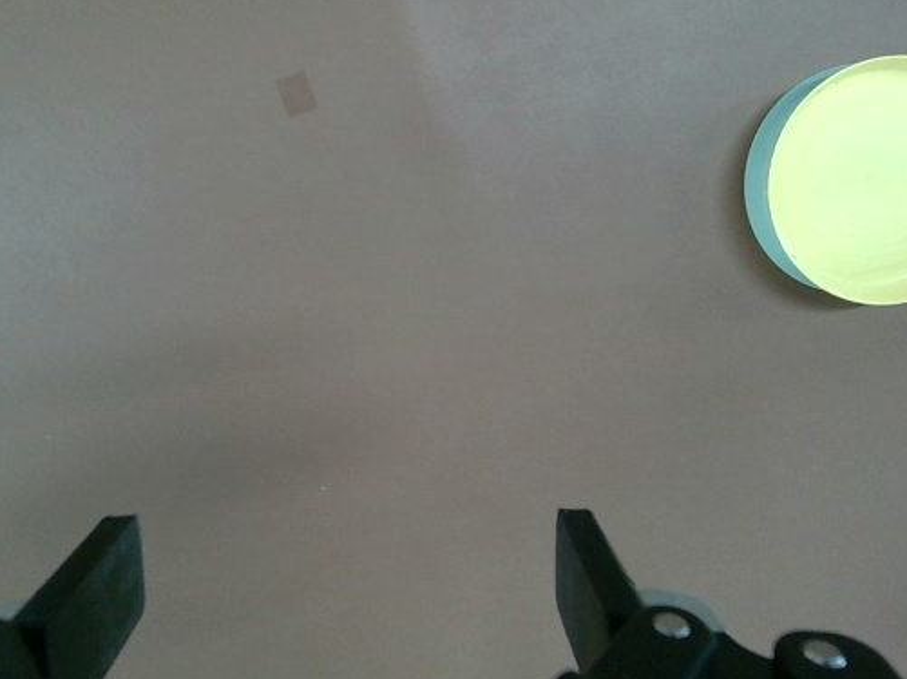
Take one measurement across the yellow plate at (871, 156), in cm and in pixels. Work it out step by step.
Real span ~ 18.7 cm
Edge pixels: (868, 60), (868, 303)
Span in pixels = 303 - 60 = 243 px
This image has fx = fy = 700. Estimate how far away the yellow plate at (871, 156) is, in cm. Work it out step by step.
Distance from the camera = focal length * real span / span in pixels = 700 * 18.7 / 243 = 53.9 cm
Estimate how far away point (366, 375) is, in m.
0.57
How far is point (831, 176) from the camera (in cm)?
54.9
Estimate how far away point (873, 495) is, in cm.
58.1
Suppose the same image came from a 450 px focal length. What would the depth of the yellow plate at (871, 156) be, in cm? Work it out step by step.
Distance from the camera = focal length * real span / span in pixels = 450 * 18.7 / 243 = 34.6 cm
